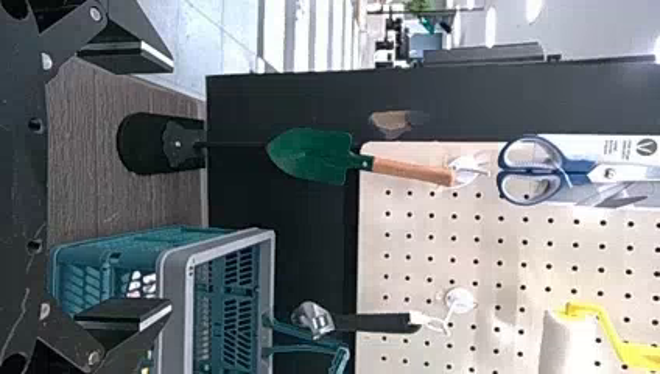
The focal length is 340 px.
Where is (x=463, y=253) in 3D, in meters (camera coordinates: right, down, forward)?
(0.181, 0.092, 0.459)

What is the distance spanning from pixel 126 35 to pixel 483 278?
1.545 feet

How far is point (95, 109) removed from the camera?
41.7cm

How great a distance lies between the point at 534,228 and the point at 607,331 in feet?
0.435

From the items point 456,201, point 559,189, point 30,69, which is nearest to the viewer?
point 30,69

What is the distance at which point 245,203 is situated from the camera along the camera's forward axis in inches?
21.66

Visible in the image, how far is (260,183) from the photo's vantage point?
0.543m

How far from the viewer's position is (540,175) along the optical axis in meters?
0.352

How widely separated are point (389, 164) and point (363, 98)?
0.473ft

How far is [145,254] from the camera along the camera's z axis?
31.5cm

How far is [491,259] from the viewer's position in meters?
0.451

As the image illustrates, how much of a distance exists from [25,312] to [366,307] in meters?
0.459

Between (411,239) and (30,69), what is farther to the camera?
(411,239)

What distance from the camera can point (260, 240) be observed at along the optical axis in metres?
0.430

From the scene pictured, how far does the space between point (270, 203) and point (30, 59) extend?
1.521 ft

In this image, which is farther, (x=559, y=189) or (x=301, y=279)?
(x=301, y=279)

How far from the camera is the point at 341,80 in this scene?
0.517 metres

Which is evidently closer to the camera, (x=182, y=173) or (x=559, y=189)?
(x=559, y=189)

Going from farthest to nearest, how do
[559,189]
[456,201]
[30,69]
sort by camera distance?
[456,201] → [559,189] → [30,69]

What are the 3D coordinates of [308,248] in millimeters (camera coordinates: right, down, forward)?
(-33, 97, 523)

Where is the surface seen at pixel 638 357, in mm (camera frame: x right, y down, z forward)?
(310, 173, 336)

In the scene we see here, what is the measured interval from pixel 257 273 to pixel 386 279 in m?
0.182

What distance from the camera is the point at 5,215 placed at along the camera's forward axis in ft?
0.234
